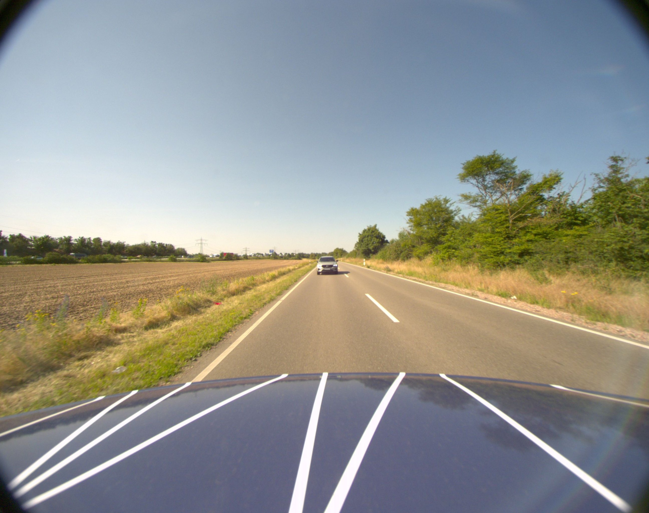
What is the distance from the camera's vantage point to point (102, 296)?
11.8 meters

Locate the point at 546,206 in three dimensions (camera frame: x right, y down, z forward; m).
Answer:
(11.27, -2.69, 11.65)

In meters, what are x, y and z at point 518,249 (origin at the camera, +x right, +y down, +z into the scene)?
(9.23, -0.48, 10.89)

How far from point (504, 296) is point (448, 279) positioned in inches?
170

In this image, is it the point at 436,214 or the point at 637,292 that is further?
the point at 436,214

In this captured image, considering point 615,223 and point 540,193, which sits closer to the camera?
point 615,223

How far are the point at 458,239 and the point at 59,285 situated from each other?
29.8 meters

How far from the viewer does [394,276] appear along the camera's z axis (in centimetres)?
1708

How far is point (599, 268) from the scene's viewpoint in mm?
7527

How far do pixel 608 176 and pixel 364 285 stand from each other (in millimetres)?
10995

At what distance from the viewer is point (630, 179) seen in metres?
8.83

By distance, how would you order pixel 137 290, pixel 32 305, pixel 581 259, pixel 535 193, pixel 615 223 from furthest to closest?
pixel 137 290 > pixel 535 193 > pixel 32 305 > pixel 615 223 > pixel 581 259

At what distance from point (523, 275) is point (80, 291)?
2397 centimetres

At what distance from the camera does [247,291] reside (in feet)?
38.4

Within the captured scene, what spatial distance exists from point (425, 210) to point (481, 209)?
7.44 m

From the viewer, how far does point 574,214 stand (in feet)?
33.8

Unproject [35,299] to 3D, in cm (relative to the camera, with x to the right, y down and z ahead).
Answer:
(-1450, 200, 1138)

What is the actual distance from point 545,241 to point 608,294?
4.57 m

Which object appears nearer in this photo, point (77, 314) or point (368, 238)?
point (77, 314)

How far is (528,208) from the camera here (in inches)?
465

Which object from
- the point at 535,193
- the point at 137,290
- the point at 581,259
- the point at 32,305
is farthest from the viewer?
the point at 137,290

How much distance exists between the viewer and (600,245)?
783cm

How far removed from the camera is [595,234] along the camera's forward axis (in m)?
8.99
